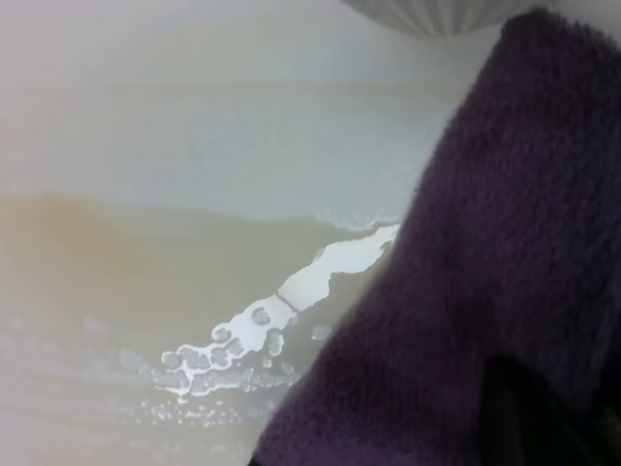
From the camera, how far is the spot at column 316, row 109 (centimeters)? 14.5cm
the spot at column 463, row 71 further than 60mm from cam Yes
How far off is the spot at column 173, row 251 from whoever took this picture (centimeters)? 15.7cm
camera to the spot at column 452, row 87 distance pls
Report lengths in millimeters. 140mm
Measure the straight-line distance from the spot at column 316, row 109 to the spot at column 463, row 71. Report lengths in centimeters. 3.5cm
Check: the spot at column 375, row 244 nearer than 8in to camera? Yes
